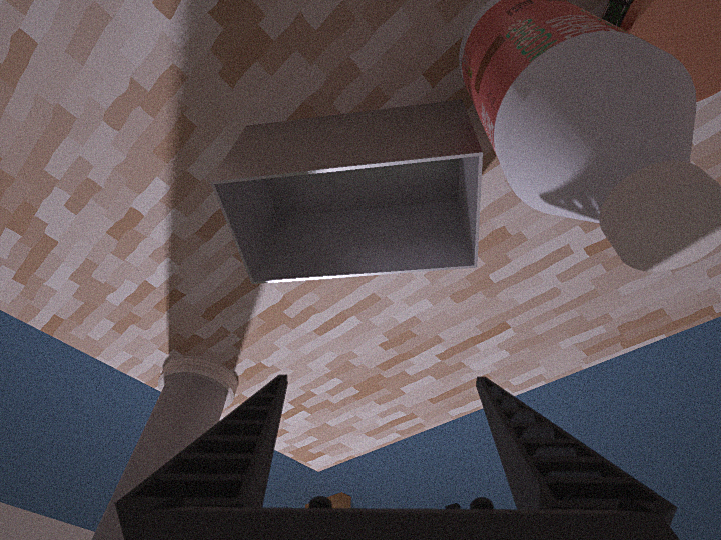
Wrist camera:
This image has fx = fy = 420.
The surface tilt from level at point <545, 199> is 62°.
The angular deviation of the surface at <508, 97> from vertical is 0°.
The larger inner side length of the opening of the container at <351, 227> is 15.0 cm.
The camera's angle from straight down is 41°.
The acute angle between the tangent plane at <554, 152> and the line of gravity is 29°.
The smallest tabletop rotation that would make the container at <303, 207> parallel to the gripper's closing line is 9°.
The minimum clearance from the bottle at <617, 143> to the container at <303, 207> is 0.7 cm.
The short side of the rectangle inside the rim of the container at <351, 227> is 7.7 cm.
